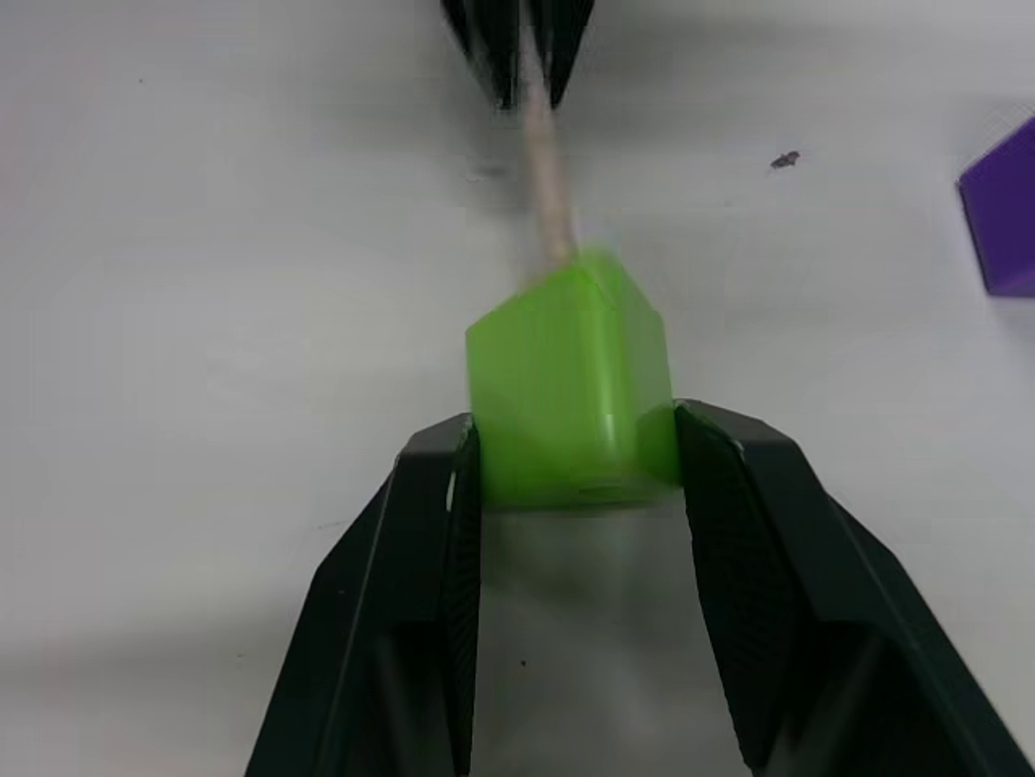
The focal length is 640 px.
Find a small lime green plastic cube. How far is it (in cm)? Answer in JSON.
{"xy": [571, 392], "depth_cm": 7.7}
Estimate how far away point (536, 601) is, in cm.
9.2
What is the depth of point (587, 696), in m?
0.09
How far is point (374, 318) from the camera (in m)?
0.11
